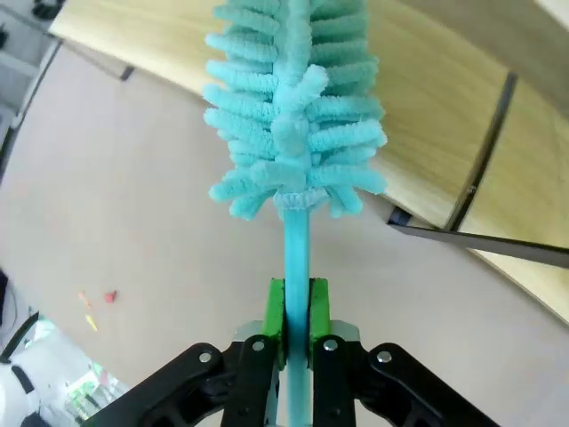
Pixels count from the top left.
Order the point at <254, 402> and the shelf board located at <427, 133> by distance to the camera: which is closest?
The point at <254, 402> is closest.
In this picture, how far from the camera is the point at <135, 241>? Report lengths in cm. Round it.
I'd estimate 39cm.
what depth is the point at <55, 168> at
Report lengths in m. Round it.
Around 0.40m.
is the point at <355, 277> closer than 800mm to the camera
yes
